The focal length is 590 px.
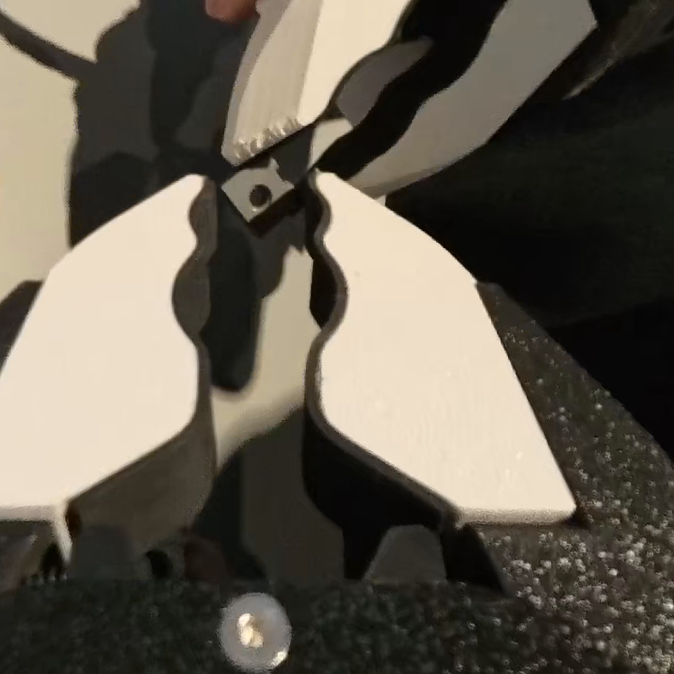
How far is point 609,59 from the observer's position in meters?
0.158

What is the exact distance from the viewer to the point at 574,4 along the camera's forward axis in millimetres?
142

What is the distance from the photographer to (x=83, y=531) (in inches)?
2.40

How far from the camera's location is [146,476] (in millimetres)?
69

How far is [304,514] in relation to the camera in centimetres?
22.9

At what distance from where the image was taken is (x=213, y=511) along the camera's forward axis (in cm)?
19.5

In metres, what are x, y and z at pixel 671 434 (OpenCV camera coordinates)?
(0.117, 0.031, 0.240)

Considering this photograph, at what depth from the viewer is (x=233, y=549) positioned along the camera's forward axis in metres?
0.199

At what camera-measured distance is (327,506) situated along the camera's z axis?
0.081 meters

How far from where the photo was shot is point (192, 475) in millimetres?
75
